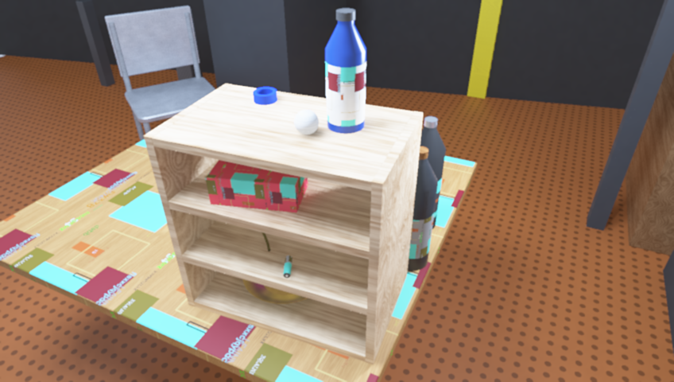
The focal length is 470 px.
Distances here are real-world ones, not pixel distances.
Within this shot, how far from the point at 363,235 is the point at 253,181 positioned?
0.719 ft

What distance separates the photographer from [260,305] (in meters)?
1.034

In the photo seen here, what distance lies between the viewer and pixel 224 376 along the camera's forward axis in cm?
161.2

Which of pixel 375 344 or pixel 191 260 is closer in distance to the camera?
pixel 375 344

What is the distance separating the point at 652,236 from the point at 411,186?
1710mm

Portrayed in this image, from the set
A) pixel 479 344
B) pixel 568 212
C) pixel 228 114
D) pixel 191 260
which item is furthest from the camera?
pixel 568 212

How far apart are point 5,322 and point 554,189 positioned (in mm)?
2611

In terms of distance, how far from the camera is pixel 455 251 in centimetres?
213.5

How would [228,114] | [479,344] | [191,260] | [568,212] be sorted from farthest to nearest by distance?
[568,212] → [479,344] → [191,260] → [228,114]

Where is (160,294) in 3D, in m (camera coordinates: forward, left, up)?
(1.088, 0.407, -0.238)

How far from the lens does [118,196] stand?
1419 millimetres

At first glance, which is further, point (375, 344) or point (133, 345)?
point (133, 345)

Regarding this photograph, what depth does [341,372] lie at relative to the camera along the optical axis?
0.913 metres

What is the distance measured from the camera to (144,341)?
1739 mm

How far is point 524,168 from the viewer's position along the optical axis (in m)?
2.724

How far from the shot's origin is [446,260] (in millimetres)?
2083

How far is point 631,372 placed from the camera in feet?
5.285

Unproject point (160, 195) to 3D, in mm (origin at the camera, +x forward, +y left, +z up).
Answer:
(891, 333, -8)

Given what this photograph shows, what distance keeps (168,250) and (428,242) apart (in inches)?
26.07

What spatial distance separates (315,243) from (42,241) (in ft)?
2.846

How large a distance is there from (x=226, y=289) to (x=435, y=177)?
53.4cm

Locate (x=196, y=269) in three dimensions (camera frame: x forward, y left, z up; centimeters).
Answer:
(103.1, 30.7, -17.2)

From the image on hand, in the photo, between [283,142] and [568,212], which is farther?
[568,212]
